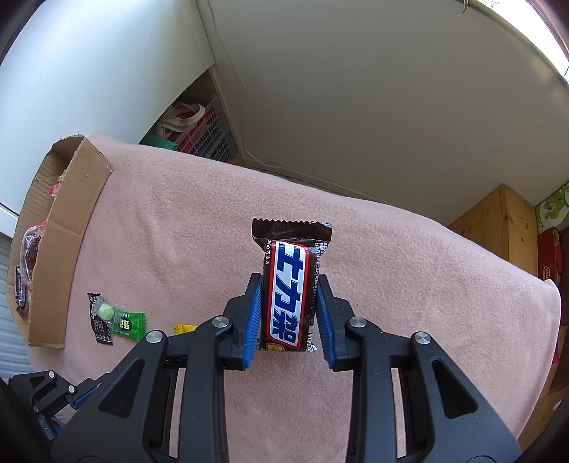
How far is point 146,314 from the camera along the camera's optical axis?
0.145 m

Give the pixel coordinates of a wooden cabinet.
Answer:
[498,228]

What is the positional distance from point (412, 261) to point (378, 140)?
52.0 cm

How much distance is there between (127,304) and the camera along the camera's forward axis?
148 millimetres

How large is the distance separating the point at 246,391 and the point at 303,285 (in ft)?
0.321

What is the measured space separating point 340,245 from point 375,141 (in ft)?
1.742

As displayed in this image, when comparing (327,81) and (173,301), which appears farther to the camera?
(327,81)

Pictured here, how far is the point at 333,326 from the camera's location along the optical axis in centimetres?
7.7

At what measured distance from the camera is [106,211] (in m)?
0.187

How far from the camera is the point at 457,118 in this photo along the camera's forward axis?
0.356m

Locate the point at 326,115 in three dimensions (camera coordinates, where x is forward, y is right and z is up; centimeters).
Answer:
(55.0, 11.6, 30.4)

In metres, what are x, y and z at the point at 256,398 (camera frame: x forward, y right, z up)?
(0.118, -0.021, -0.123)

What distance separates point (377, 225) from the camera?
6.14 inches

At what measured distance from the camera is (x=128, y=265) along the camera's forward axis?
0.161m

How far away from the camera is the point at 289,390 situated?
11.9 cm

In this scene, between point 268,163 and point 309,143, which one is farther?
point 268,163

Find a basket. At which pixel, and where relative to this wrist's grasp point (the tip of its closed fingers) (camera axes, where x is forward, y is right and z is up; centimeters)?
(206, 139), offset (56.6, -27.9, 33.5)

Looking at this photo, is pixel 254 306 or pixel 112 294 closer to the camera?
pixel 254 306

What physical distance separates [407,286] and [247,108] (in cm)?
69.5
